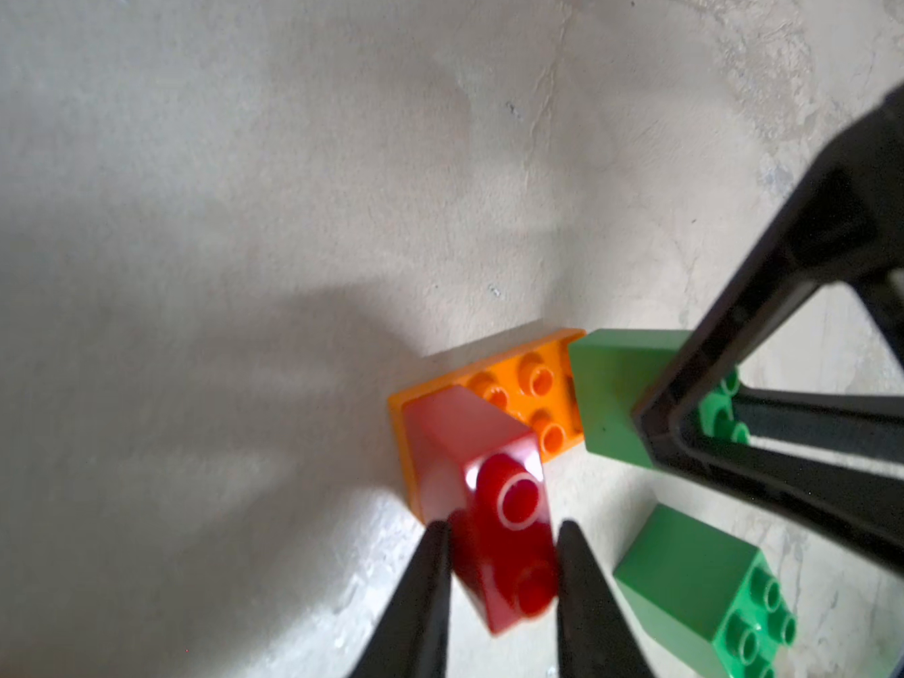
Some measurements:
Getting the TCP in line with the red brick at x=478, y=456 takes 0.6 cm to the left and 2.5 cm up.
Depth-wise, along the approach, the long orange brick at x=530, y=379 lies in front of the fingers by 4.0 cm.
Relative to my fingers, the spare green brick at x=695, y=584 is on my right.
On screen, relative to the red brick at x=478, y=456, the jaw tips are lower.
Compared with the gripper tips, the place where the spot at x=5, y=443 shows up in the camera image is higher.
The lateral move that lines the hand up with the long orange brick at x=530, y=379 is 0.6 cm to the right.
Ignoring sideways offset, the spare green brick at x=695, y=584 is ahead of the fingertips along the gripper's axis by 2.2 cm.
